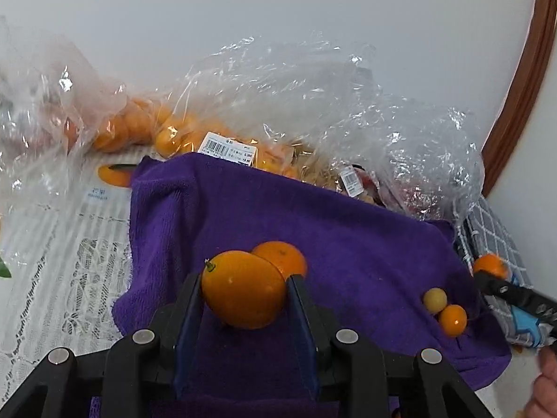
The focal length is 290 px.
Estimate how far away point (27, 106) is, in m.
0.181
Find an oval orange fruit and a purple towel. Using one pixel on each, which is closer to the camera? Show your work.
Oval orange fruit: at (242, 288), depth ≈ 10.6 cm
Purple towel: at (375, 260), depth ≈ 26.7 cm
Compare the depths: 10.6 < 26.7
Answer: oval orange fruit
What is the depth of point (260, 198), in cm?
26.4
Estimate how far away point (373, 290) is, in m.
0.233
